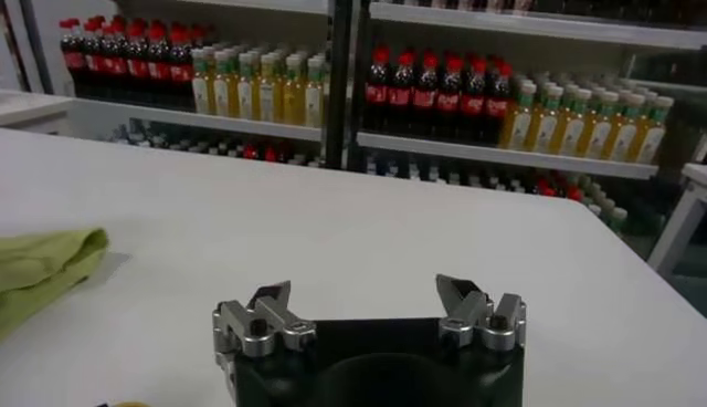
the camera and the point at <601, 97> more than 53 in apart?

No

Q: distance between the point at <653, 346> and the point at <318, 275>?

330 mm

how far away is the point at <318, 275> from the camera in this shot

392 mm

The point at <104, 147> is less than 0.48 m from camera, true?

No

